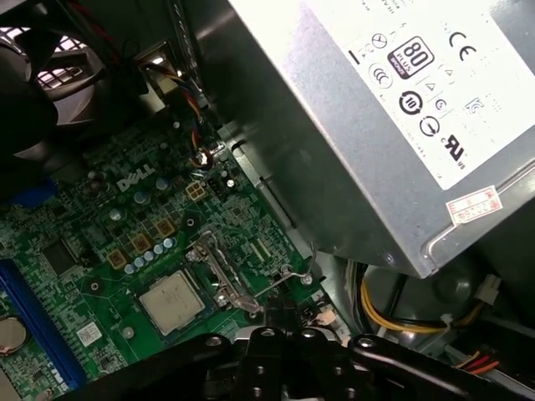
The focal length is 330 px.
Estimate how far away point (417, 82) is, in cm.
9.2
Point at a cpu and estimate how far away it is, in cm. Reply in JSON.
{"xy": [171, 302], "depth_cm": 21.4}
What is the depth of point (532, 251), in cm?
18.6
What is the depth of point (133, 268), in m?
0.214
